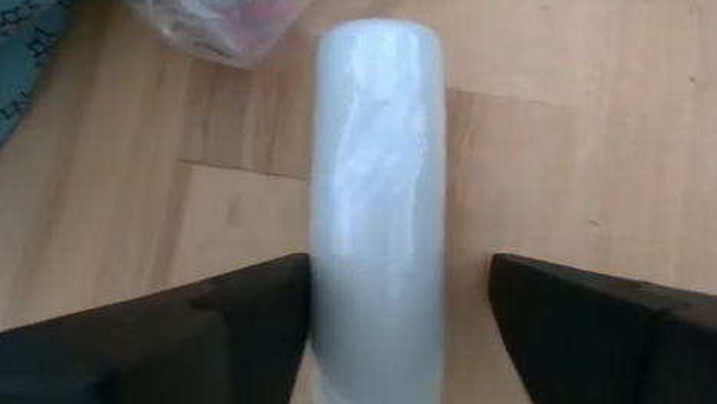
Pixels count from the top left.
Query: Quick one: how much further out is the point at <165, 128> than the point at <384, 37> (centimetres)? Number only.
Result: 2.7
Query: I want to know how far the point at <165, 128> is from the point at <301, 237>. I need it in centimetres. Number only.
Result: 4.7
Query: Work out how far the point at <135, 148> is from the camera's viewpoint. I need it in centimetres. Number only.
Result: 13.1
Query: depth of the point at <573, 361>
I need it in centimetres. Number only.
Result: 8.7
